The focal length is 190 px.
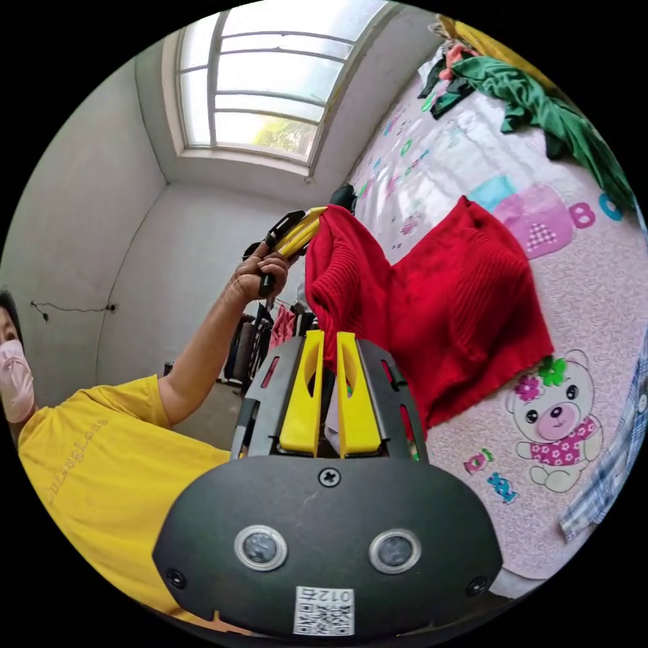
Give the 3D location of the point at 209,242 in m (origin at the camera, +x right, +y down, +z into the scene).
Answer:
(-1.466, -1.157, 2.071)

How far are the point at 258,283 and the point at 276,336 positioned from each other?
0.531m

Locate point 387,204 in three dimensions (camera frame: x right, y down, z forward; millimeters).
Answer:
(273, -522, 657)

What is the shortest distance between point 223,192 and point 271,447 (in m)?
3.064

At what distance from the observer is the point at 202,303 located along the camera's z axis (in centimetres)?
210.8

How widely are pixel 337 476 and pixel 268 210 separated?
2.948m

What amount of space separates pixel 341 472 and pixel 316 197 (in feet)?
9.340

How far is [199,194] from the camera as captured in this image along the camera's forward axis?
1869 millimetres

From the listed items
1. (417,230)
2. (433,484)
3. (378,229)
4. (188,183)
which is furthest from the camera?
(188,183)

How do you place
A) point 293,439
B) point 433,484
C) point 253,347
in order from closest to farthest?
point 433,484, point 293,439, point 253,347

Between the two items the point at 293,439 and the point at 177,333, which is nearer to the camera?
the point at 293,439

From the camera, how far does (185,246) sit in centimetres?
194.0

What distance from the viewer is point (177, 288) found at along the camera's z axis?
6.431ft

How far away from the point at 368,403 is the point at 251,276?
299 millimetres

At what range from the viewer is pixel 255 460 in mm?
47

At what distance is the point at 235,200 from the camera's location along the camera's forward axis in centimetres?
209.3

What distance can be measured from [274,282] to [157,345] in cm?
256.4

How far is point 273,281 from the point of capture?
0.310 metres

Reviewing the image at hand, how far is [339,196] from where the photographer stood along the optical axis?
1.175 meters

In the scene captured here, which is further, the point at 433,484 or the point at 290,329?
the point at 290,329

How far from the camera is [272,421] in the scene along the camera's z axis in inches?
2.57

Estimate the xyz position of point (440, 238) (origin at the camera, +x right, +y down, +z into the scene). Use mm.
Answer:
(226, -176, 295)

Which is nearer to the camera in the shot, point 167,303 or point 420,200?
point 420,200
